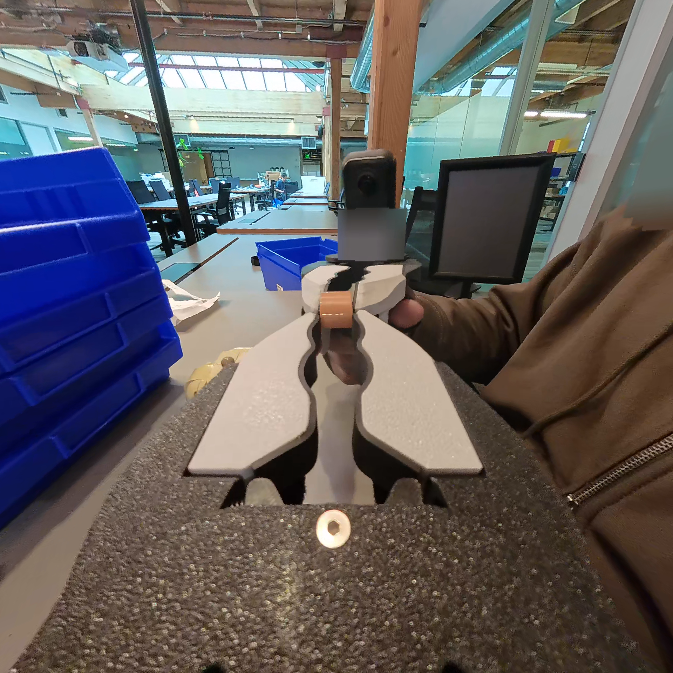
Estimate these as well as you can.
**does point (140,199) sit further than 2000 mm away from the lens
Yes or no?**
yes

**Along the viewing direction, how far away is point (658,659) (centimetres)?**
14.7 cm

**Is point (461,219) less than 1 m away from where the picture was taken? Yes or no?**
yes

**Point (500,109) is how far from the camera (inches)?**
109.4 in

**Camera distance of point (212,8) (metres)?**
4.153 m

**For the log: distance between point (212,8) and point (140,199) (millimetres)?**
3027 mm

